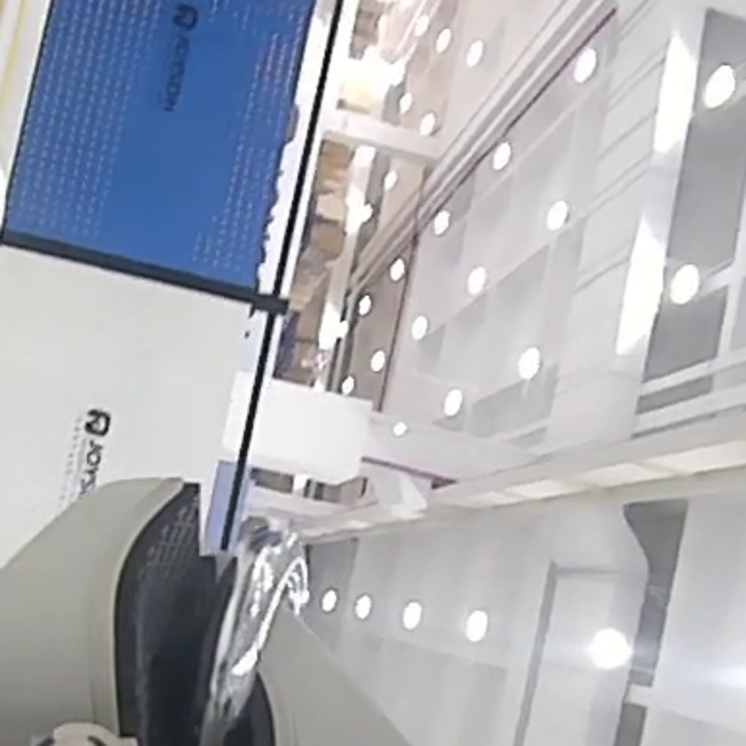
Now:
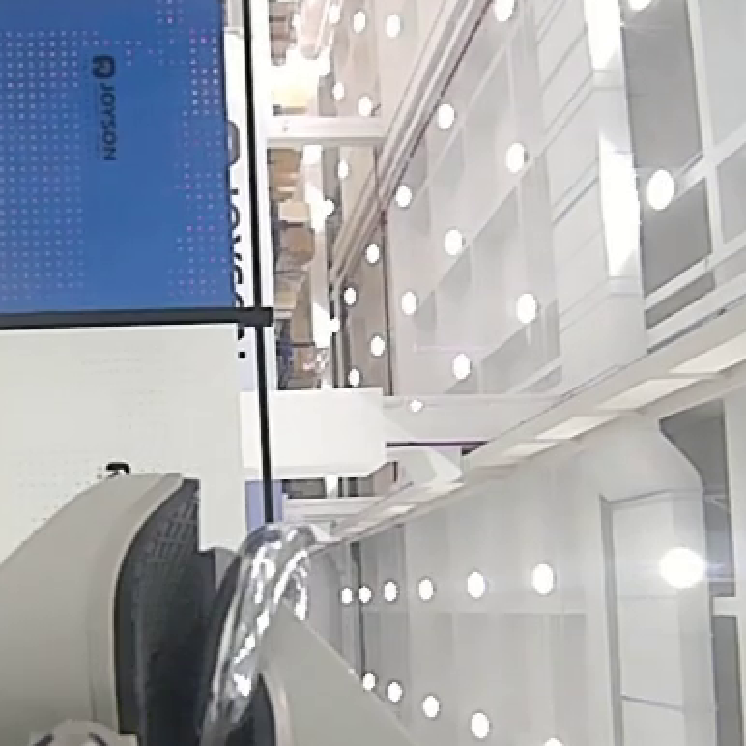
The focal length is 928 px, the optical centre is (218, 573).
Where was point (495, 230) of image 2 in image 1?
[519, 280]
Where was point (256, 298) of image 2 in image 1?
[275, 285]
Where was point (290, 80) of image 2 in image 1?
[362, 78]
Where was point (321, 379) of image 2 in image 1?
[316, 379]
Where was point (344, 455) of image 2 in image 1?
[320, 458]
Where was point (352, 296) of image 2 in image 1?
[367, 306]
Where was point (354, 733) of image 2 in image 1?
moved
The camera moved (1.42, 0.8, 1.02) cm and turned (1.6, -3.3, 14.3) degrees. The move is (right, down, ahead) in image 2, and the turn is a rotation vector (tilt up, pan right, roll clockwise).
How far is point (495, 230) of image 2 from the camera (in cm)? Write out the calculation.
In image 1: (519, 280)
Lens distortion: small
Without the rotation = (519, 280) rotated by (-1.6, 3.3, -14.3) degrees = (496, 231)
Parallax in x = 496 - 495 = 1 px, too small to triangulate
Estimated depth ≈ 560.8 cm
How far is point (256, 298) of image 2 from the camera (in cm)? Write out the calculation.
In image 1: (275, 285)
Lens distortion: small
Without the rotation = (275, 285) rotated by (-1.6, 3.3, -14.3) degrees = (258, 300)
Parallax in x = 258 - 256 = 2 px, too small to triangulate
Estimated depth ≈ 319.4 cm
